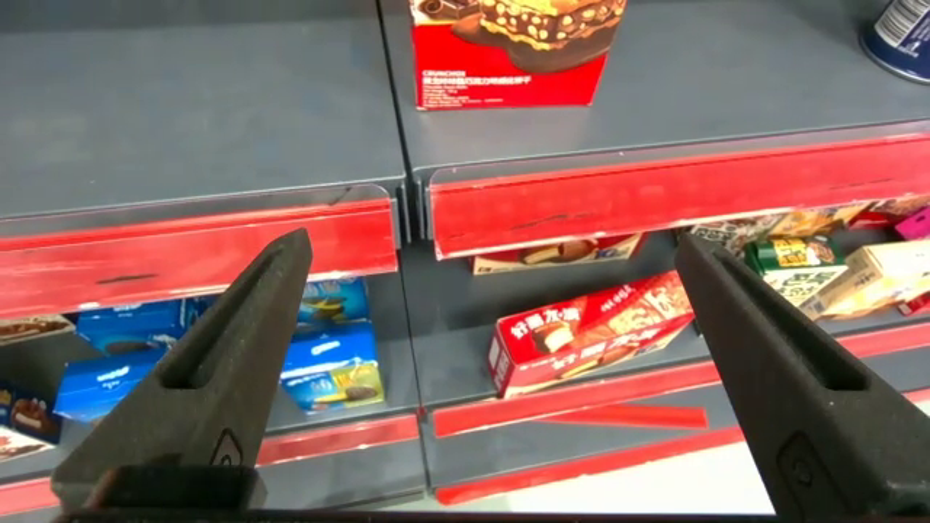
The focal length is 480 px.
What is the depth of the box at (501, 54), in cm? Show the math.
Real size: about 9.7 cm
Endpoints: (414, 54), (606, 54)
Size in the image = 606 - 414 = 192 px
Distance = focal length * real size / size in the image = 480 * 9.7 / 192 = 24.2 cm
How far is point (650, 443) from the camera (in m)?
0.965
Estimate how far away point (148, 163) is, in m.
0.227
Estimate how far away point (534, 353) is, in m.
0.519
